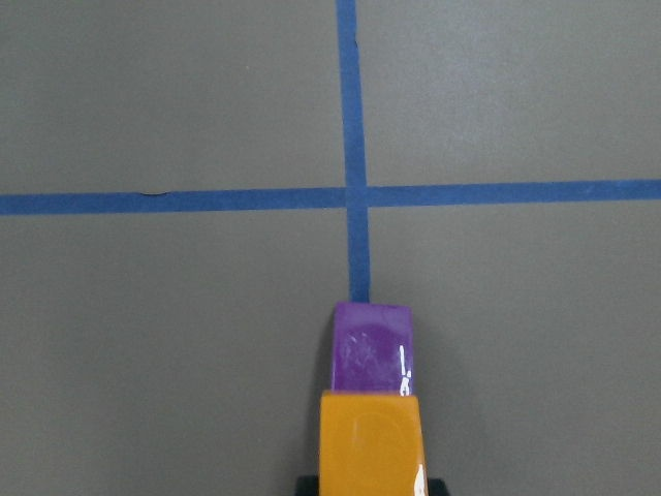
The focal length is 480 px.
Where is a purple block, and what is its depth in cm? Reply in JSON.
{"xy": [372, 346], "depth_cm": 18.0}
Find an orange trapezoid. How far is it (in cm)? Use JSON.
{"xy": [372, 440], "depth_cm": 14.8}
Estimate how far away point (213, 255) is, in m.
0.217
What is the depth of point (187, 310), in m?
0.213
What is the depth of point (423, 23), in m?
0.238
